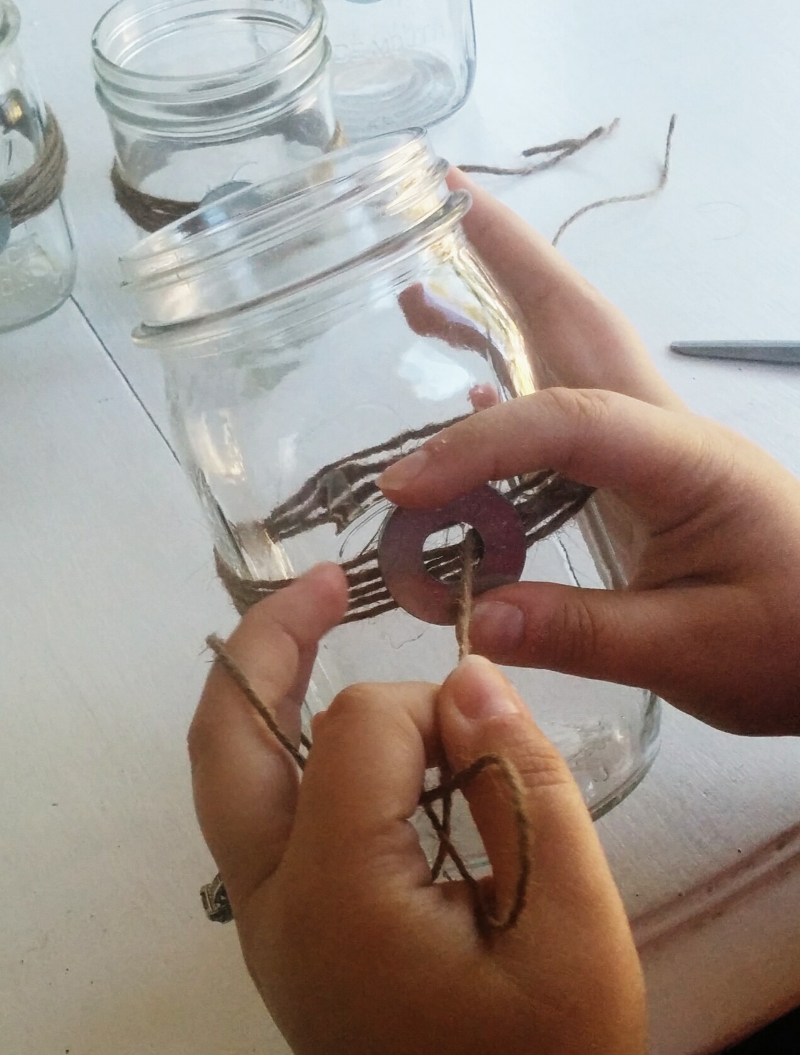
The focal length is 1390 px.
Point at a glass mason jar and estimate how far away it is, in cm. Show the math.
Pixel: (349, 395)
Endpoints: (238, 195), (597, 812)
Apparent size = √((597 - 238)² + (812 - 195)²) = 714 px
Actual size ≈ 17.2 cm
Distance from the camera = focal length × actual size / apparent size = 1390 × 17.2 / 714 = 33.5 cm
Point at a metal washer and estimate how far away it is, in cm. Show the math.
Pixel: (431, 521)
Endpoints: (385, 582), (521, 520)
Apparent size = √((521 - 385)² + (582 - 520)²) = 149 px
Actual size ≈ 3.3 cm
Distance from the camera = focal length × actual size / apparent size = 1390 × 3.3 / 149 = 30.8 cm
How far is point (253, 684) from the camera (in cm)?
30.9
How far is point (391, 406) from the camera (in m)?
0.34
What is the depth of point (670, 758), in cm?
36.0
